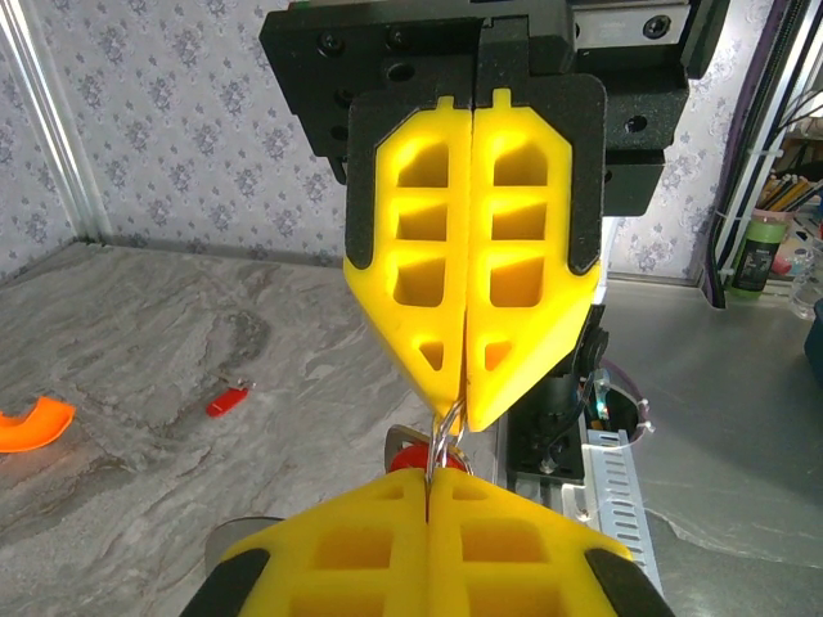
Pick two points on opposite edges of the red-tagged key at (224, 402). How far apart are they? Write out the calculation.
True size ≈ 4.2 cm
Opposite edges: (208, 414), (243, 390)
Apparent size = √((243 − 208)² + (414 − 390)²) = 42 px
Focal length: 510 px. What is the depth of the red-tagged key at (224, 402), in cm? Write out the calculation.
Depth = focal length × true size ÷ apparent size = 510 × 4.2 ÷ 42 = 51.0 cm
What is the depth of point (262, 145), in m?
0.773
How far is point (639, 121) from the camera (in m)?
0.132
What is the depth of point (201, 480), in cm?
45.0
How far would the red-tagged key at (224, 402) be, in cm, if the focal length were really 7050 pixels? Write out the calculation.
Depth = focal length × true size ÷ apparent size = 7050 × 4.2 ÷ 42 = 705.0 cm
